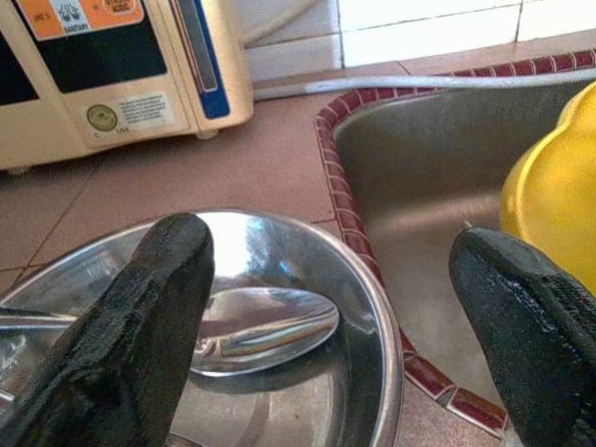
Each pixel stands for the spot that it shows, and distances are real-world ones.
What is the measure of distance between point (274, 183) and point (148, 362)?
21.0 centimetres

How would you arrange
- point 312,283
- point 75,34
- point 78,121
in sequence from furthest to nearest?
point 78,121 → point 75,34 → point 312,283

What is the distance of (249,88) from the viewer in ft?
1.03

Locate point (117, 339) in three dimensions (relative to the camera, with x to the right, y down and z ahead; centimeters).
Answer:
(-2.7, 1.8, 6.1)

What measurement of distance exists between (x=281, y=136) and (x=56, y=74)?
0.16 metres

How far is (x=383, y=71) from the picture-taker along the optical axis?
0.41 meters

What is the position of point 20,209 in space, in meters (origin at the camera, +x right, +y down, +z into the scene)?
(-0.193, -0.010, 0.282)

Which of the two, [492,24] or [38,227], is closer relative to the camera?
[38,227]

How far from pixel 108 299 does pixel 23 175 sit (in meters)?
0.32

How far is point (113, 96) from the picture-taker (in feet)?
0.89

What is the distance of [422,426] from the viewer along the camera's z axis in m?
0.13

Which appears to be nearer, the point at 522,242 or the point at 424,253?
the point at 522,242

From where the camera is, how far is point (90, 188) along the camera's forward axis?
29.3 centimetres

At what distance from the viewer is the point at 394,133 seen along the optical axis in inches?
14.95

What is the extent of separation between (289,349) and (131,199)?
175 mm

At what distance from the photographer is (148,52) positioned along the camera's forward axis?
258 mm

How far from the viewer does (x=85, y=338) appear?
2.40 inches

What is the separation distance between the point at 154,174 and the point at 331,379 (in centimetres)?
21.1

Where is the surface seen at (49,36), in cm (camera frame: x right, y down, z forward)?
(-15.1, -11.4, 24.6)

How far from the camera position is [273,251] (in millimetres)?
182

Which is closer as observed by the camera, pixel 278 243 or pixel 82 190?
pixel 278 243

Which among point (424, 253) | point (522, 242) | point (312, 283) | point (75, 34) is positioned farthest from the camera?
point (424, 253)

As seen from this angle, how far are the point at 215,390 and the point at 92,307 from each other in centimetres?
10.3
